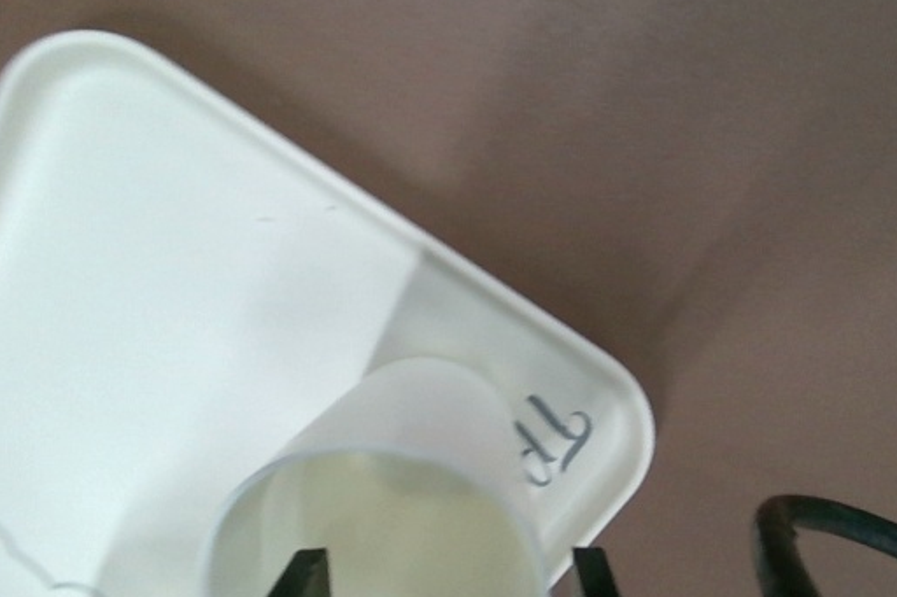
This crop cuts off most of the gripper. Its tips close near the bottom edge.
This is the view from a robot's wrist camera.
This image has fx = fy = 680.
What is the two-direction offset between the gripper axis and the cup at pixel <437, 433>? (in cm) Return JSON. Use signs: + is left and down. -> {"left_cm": 0.1, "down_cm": -3.9}
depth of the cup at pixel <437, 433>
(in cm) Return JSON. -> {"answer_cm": 14.9}
